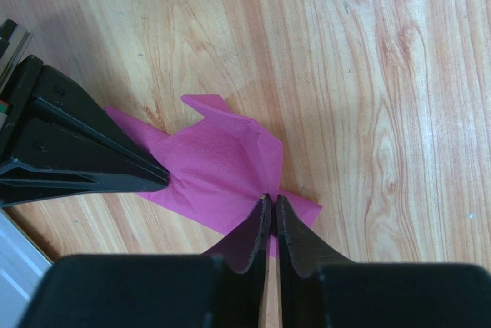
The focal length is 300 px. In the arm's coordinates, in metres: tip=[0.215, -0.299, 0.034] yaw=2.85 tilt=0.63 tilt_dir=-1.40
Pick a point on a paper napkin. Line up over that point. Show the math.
Paper napkin: at (216, 167)
Going straight down, the gripper lands at: (288, 186)
Gap right in the image ≈ -0.039 m
Gap up in the image ≈ 0.012 m
Image right, in the arm's axes = (cos(yaw), sin(yaw)) = (cos(2.85), sin(2.85)) = (-0.958, 0.287)
Image up, in the arm's axes = (-sin(yaw), cos(yaw)) = (-0.287, -0.958)
Move = gap right × image right + gap up × image up = -0.039 × (-0.958, 0.287) + 0.012 × (-0.287, -0.958) = (0.034, -0.023) m
Target = tip + move = (0.215, -0.299) + (0.034, -0.023) = (0.249, -0.322) m
Distance to move = √(0.034² + (-0.023)²) = 0.041 m
Lined up before moving (within 0.02 m)? 0.041 ≥ 0.02, so no
